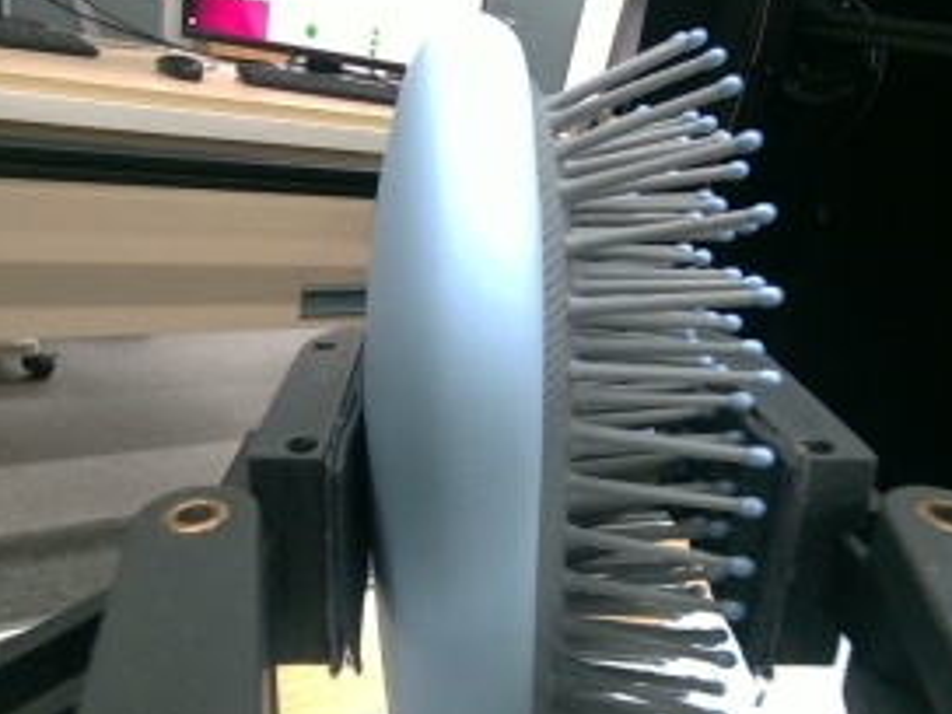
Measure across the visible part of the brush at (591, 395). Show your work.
Actual size ≈ 4.3 cm
Endpoints: (364, 386), (752, 403)
Apparent size = √((752 - 364)² + (403 - 386)²) = 388 px
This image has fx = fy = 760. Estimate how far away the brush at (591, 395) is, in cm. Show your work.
Distance from the camera = focal length × actual size / apparent size = 760 × 4.3 / 388 = 8.4 cm
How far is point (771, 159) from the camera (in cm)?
130.7
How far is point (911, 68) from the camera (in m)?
1.154
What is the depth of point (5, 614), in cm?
113.0
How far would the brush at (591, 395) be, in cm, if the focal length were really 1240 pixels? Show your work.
Distance from the camera = focal length × actual size / apparent size = 1240 × 4.3 / 388 = 13.7 cm
